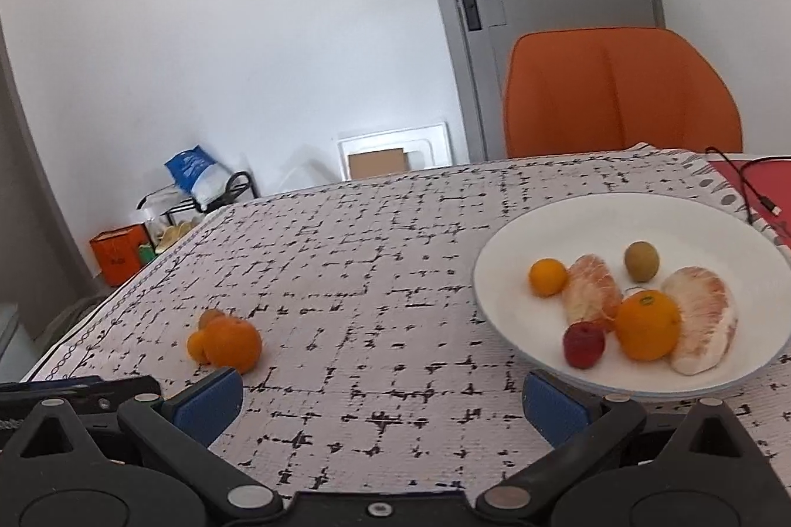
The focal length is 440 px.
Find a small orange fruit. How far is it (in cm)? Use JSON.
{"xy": [548, 277], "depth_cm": 26.3}
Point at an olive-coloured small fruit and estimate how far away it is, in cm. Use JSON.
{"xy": [642, 261], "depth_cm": 24.9}
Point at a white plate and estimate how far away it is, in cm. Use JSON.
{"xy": [688, 232], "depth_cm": 25.9}
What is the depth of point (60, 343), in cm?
37.6
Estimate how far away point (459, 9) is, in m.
1.433
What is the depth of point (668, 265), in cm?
25.8
